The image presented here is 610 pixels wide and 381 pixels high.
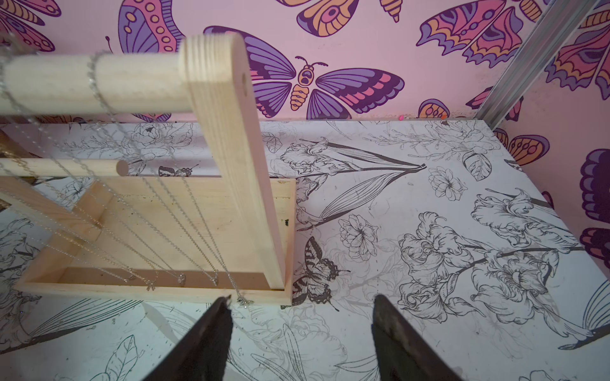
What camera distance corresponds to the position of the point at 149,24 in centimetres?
35.7

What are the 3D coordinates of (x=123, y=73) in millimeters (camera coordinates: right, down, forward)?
(-55, -33, 67)

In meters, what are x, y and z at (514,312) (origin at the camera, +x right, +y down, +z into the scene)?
(0.244, 0.133, 0.243)

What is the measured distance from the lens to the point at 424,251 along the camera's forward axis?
0.286 meters

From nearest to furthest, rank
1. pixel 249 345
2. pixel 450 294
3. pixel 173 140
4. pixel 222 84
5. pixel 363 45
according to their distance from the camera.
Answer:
pixel 222 84 → pixel 249 345 → pixel 450 294 → pixel 363 45 → pixel 173 140

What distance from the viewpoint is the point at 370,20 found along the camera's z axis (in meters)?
0.352

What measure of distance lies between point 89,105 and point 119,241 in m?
0.308

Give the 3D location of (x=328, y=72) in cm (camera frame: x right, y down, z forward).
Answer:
(5.5, -20.6, 41.4)

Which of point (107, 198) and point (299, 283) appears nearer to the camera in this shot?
point (299, 283)

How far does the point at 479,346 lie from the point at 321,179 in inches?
10.42

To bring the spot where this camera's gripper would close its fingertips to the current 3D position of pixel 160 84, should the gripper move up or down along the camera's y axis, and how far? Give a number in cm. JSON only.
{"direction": "up", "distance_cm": 8.0}

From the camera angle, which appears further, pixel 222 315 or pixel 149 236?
pixel 149 236

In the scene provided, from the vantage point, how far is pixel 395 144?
405 millimetres

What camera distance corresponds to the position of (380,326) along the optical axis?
8.6 centimetres

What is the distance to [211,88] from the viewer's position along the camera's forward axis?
2.52 inches

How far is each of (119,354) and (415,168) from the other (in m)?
0.461

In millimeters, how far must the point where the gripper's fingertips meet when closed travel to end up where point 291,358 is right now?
172

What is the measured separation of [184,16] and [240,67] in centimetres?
39.8

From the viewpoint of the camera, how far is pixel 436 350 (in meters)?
0.224

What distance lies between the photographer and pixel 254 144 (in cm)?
8.7

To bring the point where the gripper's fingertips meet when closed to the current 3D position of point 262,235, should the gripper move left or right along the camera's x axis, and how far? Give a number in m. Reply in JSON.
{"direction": "left", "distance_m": 0.023}

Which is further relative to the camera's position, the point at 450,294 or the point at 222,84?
the point at 450,294

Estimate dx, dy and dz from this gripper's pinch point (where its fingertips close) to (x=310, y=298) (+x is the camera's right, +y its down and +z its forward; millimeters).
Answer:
(13, 74, 160)

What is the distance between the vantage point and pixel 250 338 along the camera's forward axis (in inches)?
9.17

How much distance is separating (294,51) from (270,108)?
4.62 inches

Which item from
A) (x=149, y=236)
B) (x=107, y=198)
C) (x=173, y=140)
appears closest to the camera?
(x=149, y=236)

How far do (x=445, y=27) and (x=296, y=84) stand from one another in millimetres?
268
